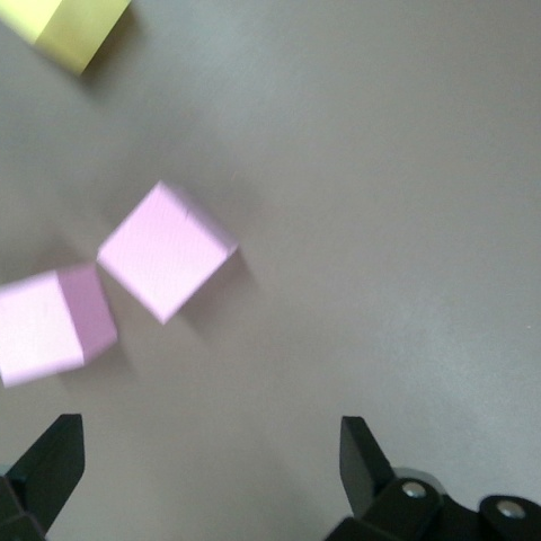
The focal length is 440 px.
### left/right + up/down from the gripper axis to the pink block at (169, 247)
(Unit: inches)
left 1.3in / up 2.8in

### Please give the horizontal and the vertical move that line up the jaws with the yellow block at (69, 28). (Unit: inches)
left 3.9in / up 8.3in

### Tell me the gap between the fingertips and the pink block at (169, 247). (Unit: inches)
5.3in

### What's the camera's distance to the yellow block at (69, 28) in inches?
11.0in

